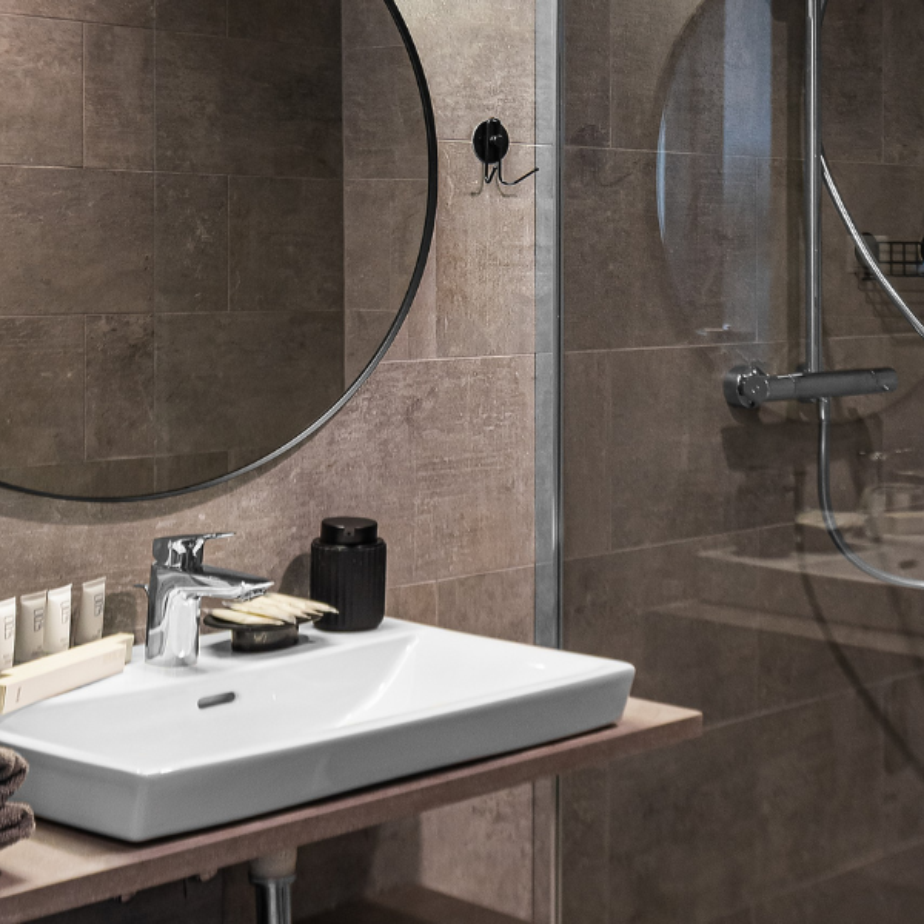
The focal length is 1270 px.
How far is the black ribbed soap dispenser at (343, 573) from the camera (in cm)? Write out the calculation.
Edge pixels: (349, 516), (346, 632)
Real size ≈ 15.4 cm
Apparent size = √((349 - 346)² + (632 - 516)²) = 116 px
Distance from the camera = focal length × real size / apparent size = 1270 × 15.4 / 116 = 168.6 cm
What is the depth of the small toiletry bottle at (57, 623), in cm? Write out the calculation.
Edge pixels: (59, 587), (56, 653)
Real size ≈ 7.5 cm
Apparent size = √((59 - 56)² + (653 - 587)²) = 66 px
Distance from the camera = focal length × real size / apparent size = 1270 × 7.5 / 66 = 144.3 cm
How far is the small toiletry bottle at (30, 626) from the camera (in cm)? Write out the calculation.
Edge pixels: (33, 592), (28, 660)
Real size ≈ 7.6 cm
Apparent size = √((33 - 28)² + (660 - 592)²) = 68 px
Distance from the camera = focal length × real size / apparent size = 1270 × 7.6 / 68 = 141.9 cm
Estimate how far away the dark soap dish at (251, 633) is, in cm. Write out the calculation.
Edge pixels: (203, 624), (299, 633)
Real size ≈ 12.1 cm
Apparent size = √((299 - 203)² + (633 - 624)²) = 96 px
Distance from the camera = focal length × real size / apparent size = 1270 × 12.1 / 96 = 160.1 cm
